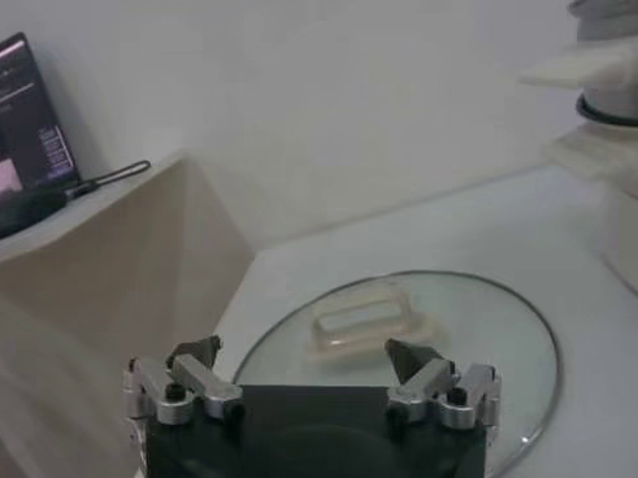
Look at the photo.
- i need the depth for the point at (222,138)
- Its depth is about 0.678 m.
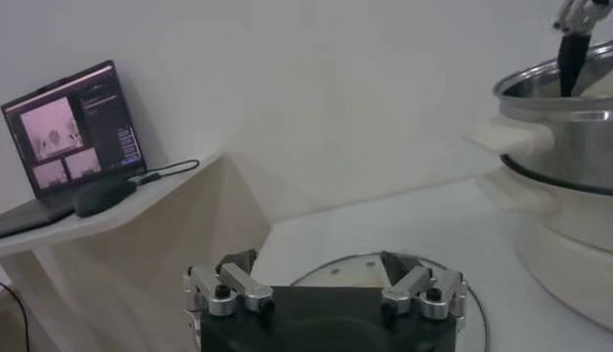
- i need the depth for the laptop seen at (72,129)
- Its depth is about 0.755 m.
